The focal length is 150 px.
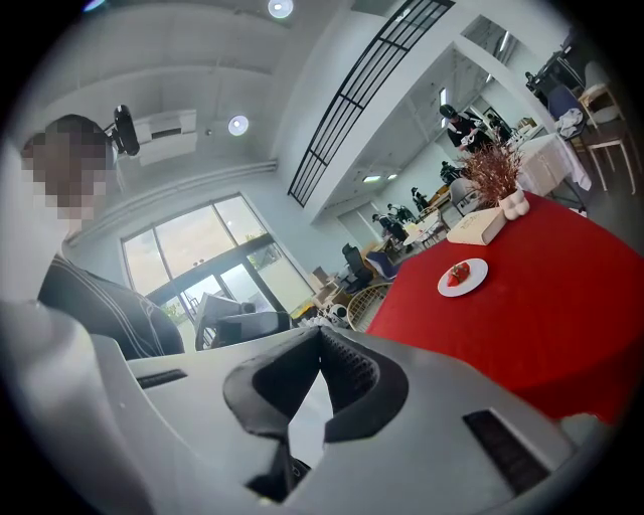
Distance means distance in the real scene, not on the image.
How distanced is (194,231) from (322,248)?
3391 mm

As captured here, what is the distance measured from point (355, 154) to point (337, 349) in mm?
3481

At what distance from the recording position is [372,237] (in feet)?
17.42

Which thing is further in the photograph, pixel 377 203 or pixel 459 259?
pixel 377 203

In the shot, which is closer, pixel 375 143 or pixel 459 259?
pixel 459 259

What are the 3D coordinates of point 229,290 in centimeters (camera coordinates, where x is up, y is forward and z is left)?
(-81.3, 301.1, 203.4)

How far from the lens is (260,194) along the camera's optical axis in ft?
13.64

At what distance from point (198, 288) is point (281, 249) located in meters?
2.19

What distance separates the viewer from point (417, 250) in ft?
9.90

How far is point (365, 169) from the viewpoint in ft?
13.34

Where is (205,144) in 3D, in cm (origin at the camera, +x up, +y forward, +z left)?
(277.7, 278.4, 294.9)

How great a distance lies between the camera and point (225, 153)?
3.37 m

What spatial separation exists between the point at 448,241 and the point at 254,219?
4.31 m

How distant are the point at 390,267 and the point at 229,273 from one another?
10.800 ft

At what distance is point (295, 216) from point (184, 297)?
3.46m

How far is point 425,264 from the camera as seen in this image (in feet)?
1.97

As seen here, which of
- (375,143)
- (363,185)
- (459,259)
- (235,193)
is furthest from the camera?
(363,185)

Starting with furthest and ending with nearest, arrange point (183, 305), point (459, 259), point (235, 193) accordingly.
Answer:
1. point (235, 193)
2. point (183, 305)
3. point (459, 259)

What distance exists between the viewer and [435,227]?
1.54 m

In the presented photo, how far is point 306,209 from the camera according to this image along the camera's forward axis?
4394 millimetres

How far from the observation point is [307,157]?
3600 millimetres

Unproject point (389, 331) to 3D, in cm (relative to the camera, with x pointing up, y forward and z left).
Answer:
(-23.2, 40.1, -20.2)
